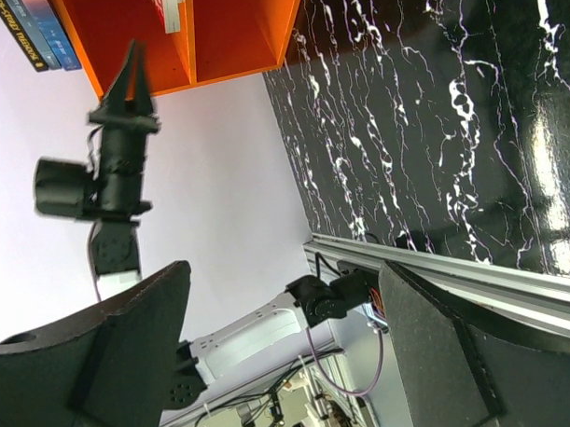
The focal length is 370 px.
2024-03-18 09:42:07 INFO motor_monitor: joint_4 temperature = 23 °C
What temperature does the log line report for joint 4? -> The log line reports a temperature of 23 °C for joint 4.
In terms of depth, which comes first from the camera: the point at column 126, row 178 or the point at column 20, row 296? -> Pretty sure it's the point at column 126, row 178.
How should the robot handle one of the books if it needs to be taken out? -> It should grip the book firmly by its spine and slide it straight out without bending the cover.
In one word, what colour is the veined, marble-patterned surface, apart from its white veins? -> Black
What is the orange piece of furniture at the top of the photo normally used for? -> Storing books and other items
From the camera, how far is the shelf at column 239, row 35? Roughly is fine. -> Depth: 71 centimetres.
